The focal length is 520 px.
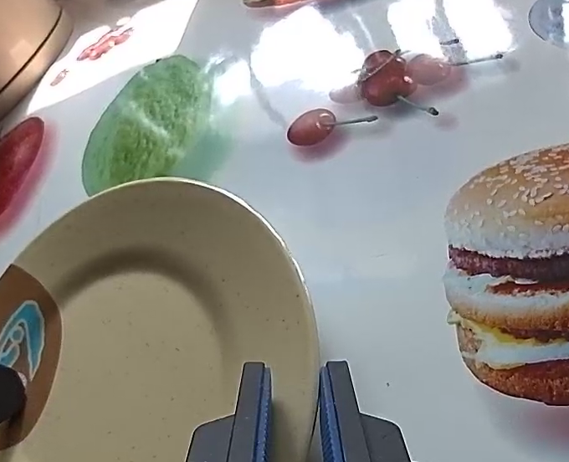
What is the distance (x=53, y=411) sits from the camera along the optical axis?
159mm

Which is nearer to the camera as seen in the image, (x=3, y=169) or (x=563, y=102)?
(x=563, y=102)

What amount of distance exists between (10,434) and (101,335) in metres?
0.06

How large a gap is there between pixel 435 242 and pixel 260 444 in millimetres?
84

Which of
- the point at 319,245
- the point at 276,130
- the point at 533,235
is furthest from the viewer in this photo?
the point at 276,130

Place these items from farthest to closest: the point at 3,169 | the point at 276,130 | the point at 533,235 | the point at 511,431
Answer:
1. the point at 3,169
2. the point at 276,130
3. the point at 533,235
4. the point at 511,431

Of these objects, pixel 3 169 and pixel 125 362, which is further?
pixel 3 169

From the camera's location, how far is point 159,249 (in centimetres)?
16.4

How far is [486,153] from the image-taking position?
15.8 cm

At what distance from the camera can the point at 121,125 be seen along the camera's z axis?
0.24 meters

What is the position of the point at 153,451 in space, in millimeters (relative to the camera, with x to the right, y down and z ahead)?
(-38, 63, 136)

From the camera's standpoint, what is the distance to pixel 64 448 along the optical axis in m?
0.15

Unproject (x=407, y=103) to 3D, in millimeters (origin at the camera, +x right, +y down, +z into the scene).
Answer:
(45, -47, 182)

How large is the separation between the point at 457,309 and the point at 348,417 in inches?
2.15

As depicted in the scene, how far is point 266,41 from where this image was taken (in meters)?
0.23

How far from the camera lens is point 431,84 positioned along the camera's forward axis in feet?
0.60

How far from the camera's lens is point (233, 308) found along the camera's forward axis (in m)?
0.14

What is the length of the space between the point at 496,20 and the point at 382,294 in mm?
127

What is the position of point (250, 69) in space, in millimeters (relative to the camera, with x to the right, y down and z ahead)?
(-15, -73, 227)

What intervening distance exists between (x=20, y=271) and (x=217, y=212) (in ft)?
0.29

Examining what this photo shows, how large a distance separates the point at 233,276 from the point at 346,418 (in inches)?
2.46

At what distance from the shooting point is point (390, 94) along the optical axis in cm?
18.6

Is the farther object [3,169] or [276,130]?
[3,169]
